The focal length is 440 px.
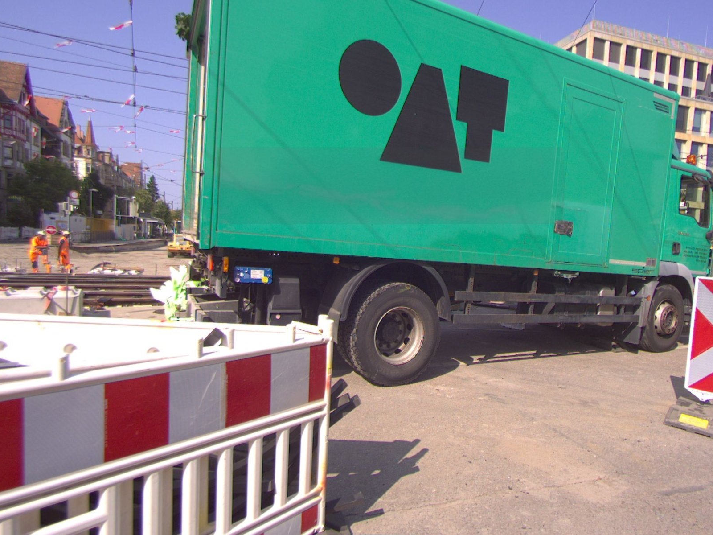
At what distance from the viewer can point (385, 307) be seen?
4.64m

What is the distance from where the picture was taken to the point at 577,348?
5.72m

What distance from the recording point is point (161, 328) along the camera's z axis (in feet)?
15.7

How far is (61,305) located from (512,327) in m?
6.96

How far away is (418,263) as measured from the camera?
503 cm

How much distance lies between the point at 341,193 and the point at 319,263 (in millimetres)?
815

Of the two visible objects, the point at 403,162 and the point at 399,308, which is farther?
the point at 399,308

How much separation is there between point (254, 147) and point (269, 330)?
9.91 feet

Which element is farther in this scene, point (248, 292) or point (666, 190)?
point (666, 190)

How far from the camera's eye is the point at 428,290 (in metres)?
4.67

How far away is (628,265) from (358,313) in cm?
442

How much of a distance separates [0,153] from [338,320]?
229ft

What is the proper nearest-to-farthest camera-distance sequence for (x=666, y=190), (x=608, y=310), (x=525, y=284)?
(x=525, y=284) < (x=608, y=310) < (x=666, y=190)

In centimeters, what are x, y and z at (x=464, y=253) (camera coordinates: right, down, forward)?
(127, -16, 508)

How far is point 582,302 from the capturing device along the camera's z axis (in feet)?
18.4

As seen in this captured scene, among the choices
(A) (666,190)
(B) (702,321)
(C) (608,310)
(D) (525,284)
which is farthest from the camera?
(A) (666,190)

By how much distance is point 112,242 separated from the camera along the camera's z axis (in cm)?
4015

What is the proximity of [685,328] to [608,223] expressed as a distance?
1.92 meters

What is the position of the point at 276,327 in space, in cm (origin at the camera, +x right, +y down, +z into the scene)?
(-115, 82, 633)

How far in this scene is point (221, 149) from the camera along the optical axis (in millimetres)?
3605

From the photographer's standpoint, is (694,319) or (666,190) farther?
(666,190)

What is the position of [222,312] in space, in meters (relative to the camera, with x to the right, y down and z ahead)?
(-1.18, 0.38, 3.93)

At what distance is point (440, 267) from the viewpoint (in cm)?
549
